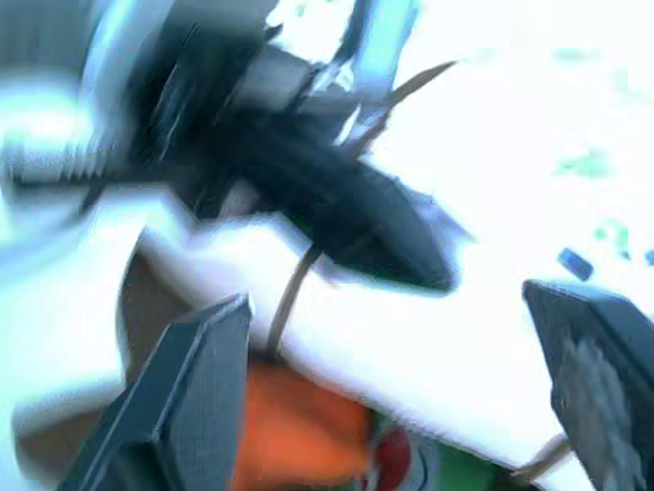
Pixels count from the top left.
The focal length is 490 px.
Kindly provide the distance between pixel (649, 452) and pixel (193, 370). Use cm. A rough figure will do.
I'd say 7 centimeters.

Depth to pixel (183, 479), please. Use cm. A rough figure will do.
About 7 centimeters from the camera.

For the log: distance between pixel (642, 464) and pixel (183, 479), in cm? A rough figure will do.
The distance is about 6 centimeters.

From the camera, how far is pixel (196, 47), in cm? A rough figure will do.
Around 13 centimeters.

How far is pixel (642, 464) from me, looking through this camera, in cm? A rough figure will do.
Roughly 6 centimeters.

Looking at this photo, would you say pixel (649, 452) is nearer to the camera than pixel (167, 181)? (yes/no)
Yes

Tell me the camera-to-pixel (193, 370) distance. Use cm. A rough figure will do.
Looks like 7 centimeters.

